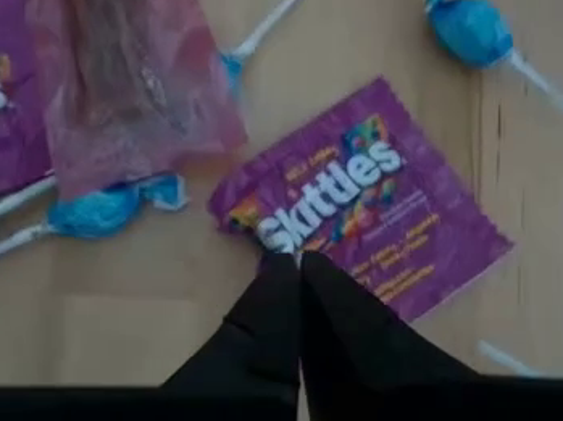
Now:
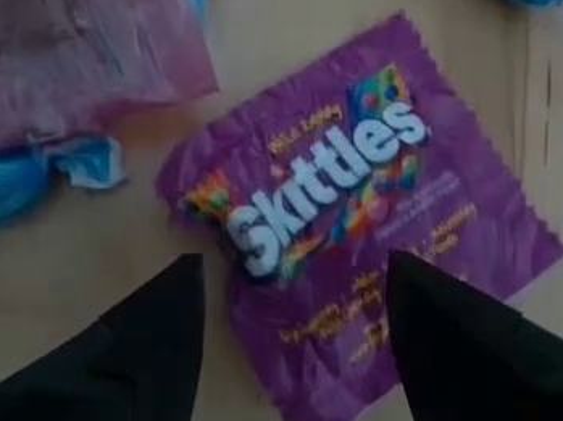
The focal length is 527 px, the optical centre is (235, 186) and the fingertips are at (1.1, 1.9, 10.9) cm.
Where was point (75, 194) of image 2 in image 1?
[155, 213]
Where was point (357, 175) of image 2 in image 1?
[350, 195]
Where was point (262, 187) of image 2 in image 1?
[282, 206]
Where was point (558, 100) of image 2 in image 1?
[507, 135]
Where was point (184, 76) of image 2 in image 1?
[226, 135]
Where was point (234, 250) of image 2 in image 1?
[262, 249]
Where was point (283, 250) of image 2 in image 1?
[297, 248]
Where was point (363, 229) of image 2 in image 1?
[355, 233]
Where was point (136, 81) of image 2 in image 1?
[195, 139]
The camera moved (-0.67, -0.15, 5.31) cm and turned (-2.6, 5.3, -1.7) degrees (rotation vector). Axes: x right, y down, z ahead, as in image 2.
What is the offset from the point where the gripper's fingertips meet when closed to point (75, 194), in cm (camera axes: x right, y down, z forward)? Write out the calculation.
Same point in image 1: (155, 213)
Lens distortion: small
Without the rotation = (155, 213) rotated by (2.6, -5.3, 1.7) degrees = (104, 186)
Parallax in x = 104 - 75 = 29 px
Pixels from centre = 104 - 235 = -131 px
Depth = (focal length × move right - pixels from centre × move ahead) / parallax = (527 × (-0.67) - (-131) × 5.31) / 29 = (-353.09 - (-695.61)) / 29 = 342.52 / 29 = 11.8 cm
Right of the camera = (x - centre x) × depth / focal length = (75 - 235) × 11.8 / 527 = -3.6 cm
Down from the camera = (y - centre y) × depth / focal length = (194 - 186) × 11.8 / 527 = 0.2 cm
Offset = (right, down, depth) - fingertips = (-3.6, 0.2, 11.8) - (1.1, 1.9, 10.9) = (-4.7, -1.7, 0.9) cm
Between the fingers? maybe
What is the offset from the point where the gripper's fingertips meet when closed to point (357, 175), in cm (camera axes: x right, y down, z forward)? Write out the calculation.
Same point in image 1: (350, 195)
Lens distortion: small
Without the rotation = (350, 195) rotated by (2.6, -5.3, 1.7) degrees = (300, 174)
Parallax in x = 300 - 357 = -57 px
Pixels from centre = 300 - 235 = 65 px
Depth = (focal length × move right - pixels from centre × move ahead) / parallax = (527 × (-0.67) - 65 × 5.31) / (-57) = (-353.09 - 345.15) / (-57) = -698.24 / (-57) = 12.2 cm
Right of the camera = (x - centre x) × depth / focal length = (357 - 235) × 12.2 / 527 = 2.8 cm
Down from the camera = (y - centre y) × depth / focal length = (175 - 186) × 12.2 / 527 = -0.3 cm
Offset = (right, down, depth) - fingertips = (2.8, -0.3, 12.2) - (1.1, 1.9, 10.9) = (1.7, -2.2, 1.3) cm
Between the fingers? no
